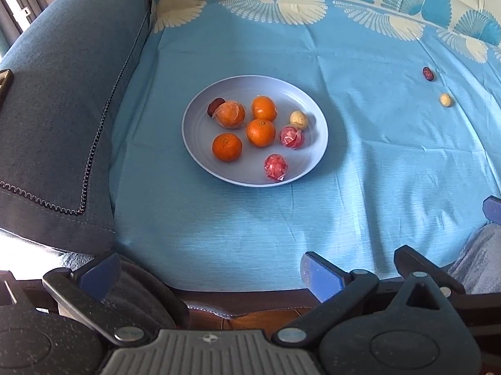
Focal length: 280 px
Left/right direction to push the small beige round fruit located at (x=297, y=119) to the pale blue round plate located at (x=200, y=129): left.
Taking the blue patterned cloth located at (x=409, y=169) as reference, the pale blue round plate located at (x=200, y=129) appears on the left side in the photo.
Taking the blue patterned cloth located at (x=409, y=169) as reference, the small dark red oval fruit located at (x=217, y=102) appears on the left side in the photo.
Vertical direction in the photo, the small dark red oval fruit located at (x=217, y=102) to the blue patterned cloth located at (x=409, y=169): down.
